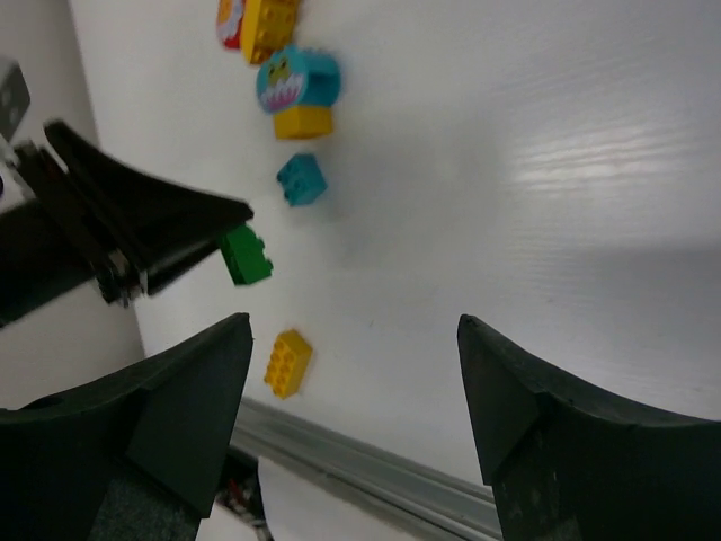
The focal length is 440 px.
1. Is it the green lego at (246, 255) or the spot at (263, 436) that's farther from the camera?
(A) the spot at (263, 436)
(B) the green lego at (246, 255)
A
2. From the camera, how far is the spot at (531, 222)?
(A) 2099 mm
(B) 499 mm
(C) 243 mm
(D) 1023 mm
C
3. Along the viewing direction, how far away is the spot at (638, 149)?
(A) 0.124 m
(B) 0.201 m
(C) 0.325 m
B
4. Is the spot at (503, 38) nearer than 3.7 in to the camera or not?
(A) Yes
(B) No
B
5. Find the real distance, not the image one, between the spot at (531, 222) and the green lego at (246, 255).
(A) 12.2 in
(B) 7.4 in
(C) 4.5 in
B
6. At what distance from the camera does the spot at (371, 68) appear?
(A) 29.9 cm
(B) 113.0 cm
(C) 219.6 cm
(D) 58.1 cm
A
